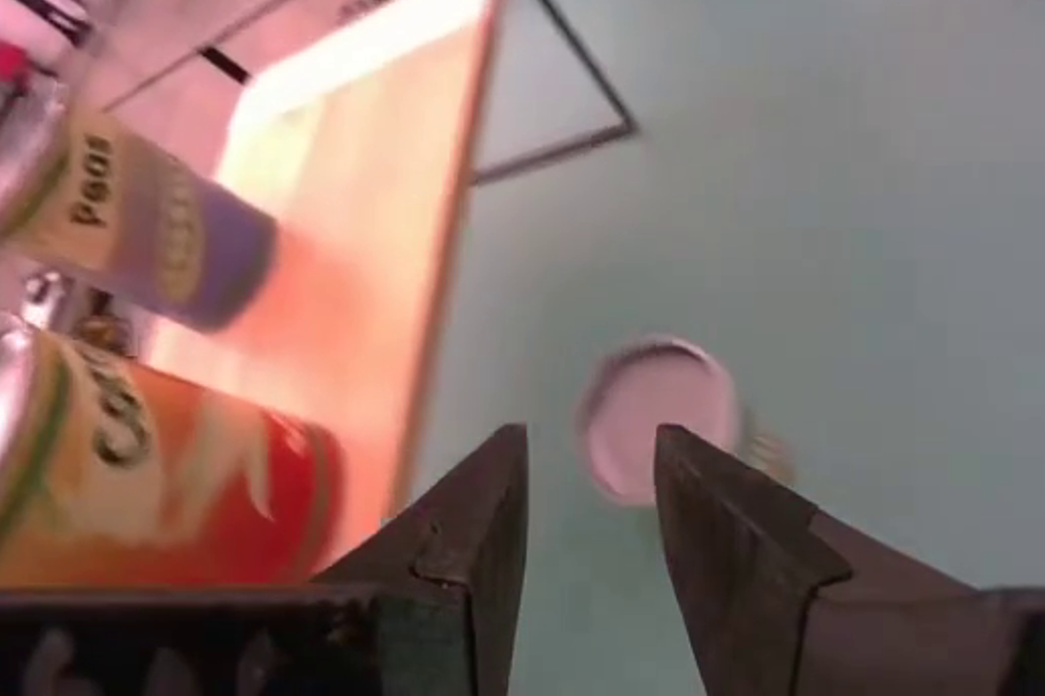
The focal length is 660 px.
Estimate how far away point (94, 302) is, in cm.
296.3
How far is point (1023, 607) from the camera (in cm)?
3.6
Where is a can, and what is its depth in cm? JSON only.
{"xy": [88, 199], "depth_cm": 24.6}
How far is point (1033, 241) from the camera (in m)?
0.266
